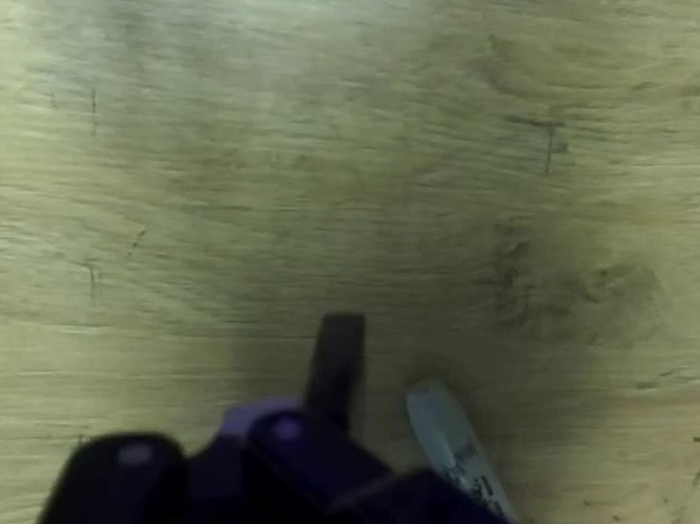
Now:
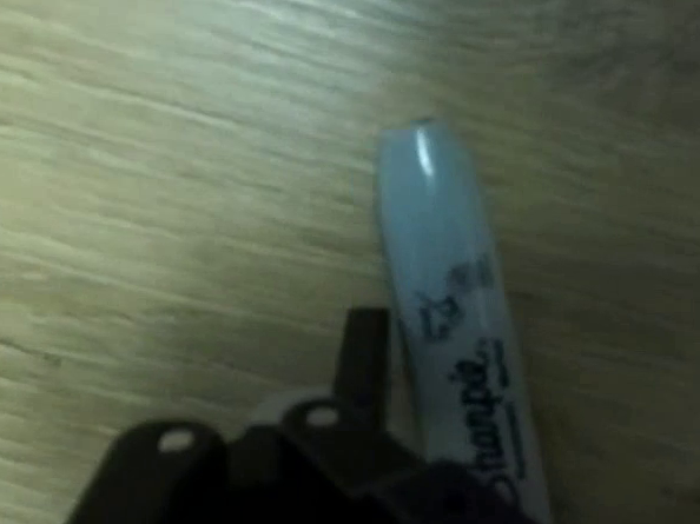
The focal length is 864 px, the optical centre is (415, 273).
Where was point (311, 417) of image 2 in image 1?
on the gripper
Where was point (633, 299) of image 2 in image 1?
[554, 423]
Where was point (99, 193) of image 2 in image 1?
hidden
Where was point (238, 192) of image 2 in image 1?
hidden
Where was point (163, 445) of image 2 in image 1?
on the gripper
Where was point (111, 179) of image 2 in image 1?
hidden
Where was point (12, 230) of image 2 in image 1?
hidden
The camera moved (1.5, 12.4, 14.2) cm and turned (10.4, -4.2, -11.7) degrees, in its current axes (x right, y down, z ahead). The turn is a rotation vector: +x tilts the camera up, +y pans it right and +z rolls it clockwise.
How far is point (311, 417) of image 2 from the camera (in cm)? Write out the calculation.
Match in image 1: it moves with the camera, so can't triangulate
Estimated depth ≈ 11.7 cm
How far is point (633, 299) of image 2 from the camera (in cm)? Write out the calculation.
Match in image 1: (554, 423)
Lens distortion: small
Without the rotation = (554, 423) rotated by (-10.4, 4.2, 11.7) degrees = (576, 628)
Disparity in y = 628 - 299 = 329 px
Pixels from centre = 628 - 273 = 355 px
Depth = (focal length * move down - pixels from centre * move ahead) / disparity = (864 * 12.4 - 355 * 14.2) / 329 = (10713.6 - 5041) / 329 = 5672.6 / 329 = 17.2 cm
